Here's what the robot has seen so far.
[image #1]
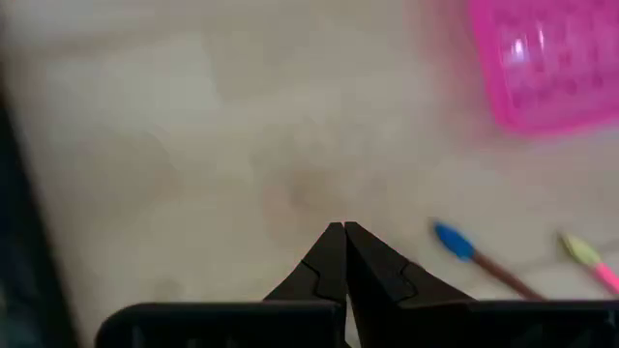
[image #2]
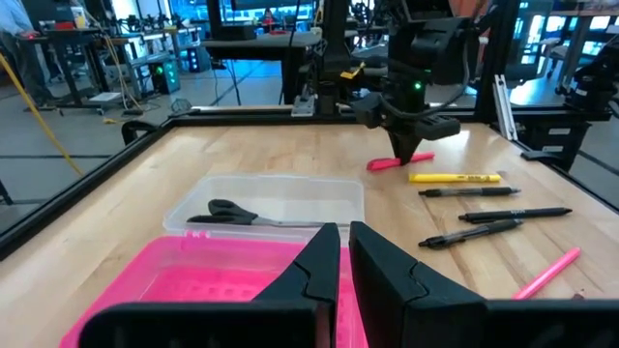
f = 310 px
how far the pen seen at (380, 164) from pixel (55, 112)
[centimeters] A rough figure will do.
Approx. 479 cm.

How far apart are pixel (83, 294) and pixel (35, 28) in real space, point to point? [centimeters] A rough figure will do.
Approx. 452 cm.

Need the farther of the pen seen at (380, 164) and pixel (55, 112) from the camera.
Pixel (55, 112).

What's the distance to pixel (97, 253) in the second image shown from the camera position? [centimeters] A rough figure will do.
Approx. 35 cm.

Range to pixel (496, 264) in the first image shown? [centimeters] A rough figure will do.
Approx. 20 cm.

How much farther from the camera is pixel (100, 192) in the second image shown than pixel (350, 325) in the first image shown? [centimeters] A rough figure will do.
27 cm.

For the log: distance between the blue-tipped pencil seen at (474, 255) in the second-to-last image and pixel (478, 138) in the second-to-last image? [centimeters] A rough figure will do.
Approx. 8 cm.

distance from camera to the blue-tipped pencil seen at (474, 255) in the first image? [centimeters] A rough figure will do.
Approx. 20 cm.

